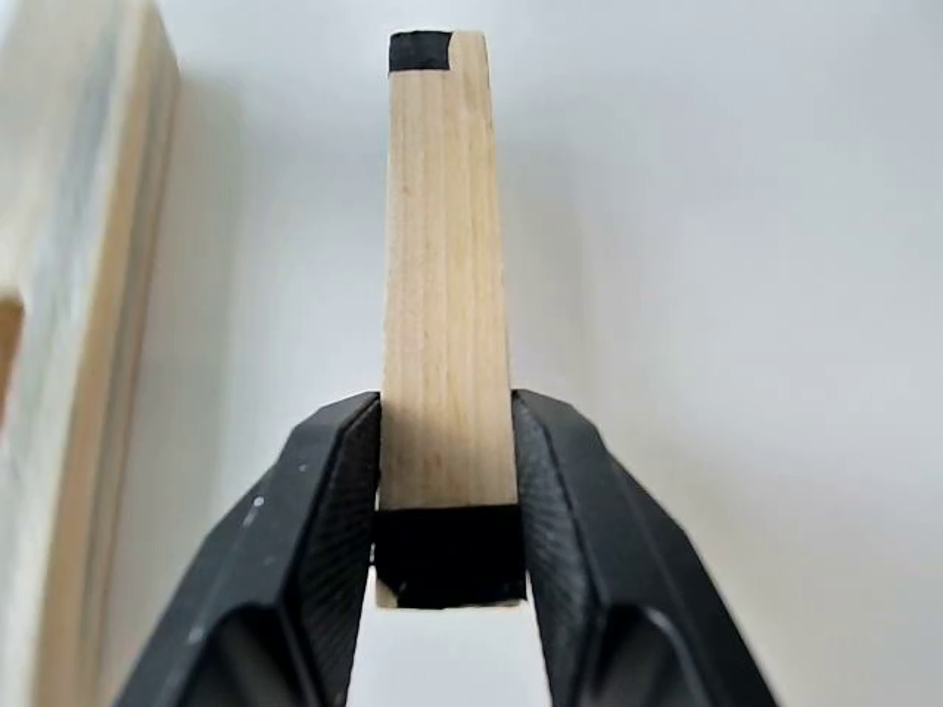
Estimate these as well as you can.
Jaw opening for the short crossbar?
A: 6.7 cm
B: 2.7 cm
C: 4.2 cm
B

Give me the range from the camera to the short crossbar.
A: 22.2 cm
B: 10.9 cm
B

